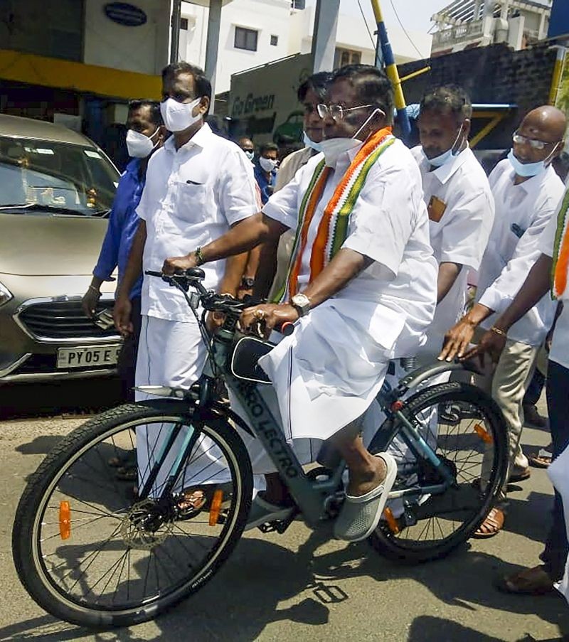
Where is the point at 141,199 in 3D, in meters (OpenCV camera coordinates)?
(-0.66, -0.56, 3.28)

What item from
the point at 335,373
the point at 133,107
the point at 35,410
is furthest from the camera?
the point at 35,410

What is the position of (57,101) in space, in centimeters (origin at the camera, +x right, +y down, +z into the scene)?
(-497, -482, 1567)

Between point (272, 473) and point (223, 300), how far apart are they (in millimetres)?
763

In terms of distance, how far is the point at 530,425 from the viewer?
5164 mm

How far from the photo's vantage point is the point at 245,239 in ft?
9.11

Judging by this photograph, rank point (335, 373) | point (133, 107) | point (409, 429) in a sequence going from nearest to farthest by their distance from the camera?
point (335, 373)
point (409, 429)
point (133, 107)

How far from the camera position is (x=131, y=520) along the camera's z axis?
2494mm

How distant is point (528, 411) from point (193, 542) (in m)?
3.25

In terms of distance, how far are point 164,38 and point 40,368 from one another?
47.1 feet

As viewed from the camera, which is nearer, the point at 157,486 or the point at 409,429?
the point at 157,486

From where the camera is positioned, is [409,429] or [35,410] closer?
[409,429]

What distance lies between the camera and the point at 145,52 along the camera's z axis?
1664cm

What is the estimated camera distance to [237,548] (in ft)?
10.2

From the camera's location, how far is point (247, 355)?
2.44 m

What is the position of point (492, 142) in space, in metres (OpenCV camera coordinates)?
(3.83, -3.28, 13.15)

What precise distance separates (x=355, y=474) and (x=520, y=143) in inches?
74.6

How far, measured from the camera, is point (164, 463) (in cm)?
243

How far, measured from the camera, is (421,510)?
3133mm

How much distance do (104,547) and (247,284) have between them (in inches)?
52.4

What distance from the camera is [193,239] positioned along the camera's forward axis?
10.2 ft

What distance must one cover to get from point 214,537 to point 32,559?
0.70m
